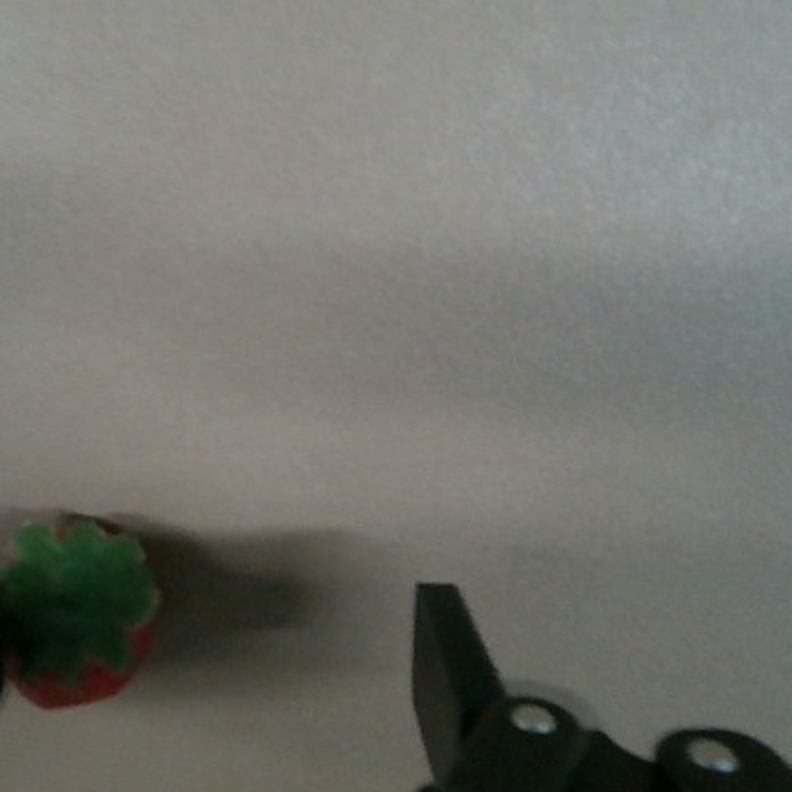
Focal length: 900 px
Query: How far is the strawberry at 77,614 laterally from where the fingertips are (inches)?
Result: 0.8 inches left
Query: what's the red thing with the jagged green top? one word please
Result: strawberry
Query: According to the camera on the gripper, do we move up or down to point at the strawberry at 77,614?
Result: Up
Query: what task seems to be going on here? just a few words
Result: picking up or placing an object
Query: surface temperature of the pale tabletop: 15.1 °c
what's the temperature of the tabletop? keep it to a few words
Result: 15.1 °c
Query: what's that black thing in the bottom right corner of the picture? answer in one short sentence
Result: it's part of a black gripper with silver screws.
